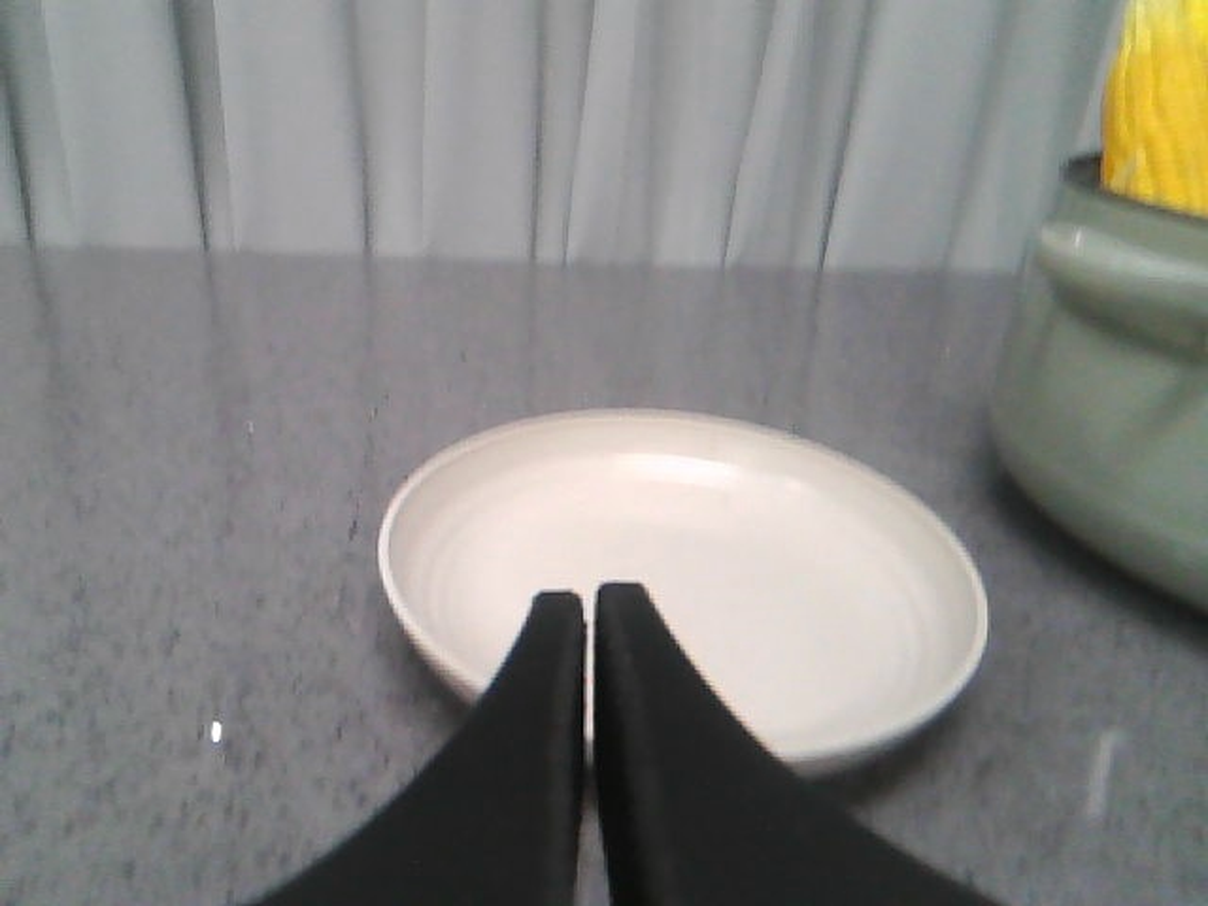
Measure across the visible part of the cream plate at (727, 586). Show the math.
Real span: about 19.2 cm
Endpoints: (387, 512), (984, 643)
Span in the image = sqrt((984 - 387)^2 + (643 - 512)^2) = 611 px
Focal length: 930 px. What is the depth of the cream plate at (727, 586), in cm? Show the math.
Depth = focal length * real span / span in the image = 930 * 19.2 / 611 = 29.2 cm
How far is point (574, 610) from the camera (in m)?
0.106
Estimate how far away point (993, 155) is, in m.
0.772
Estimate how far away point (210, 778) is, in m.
0.246
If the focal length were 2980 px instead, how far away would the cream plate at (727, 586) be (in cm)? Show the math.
Depth = focal length * real span / span in the image = 2980 * 19.2 / 611 = 93.6 cm
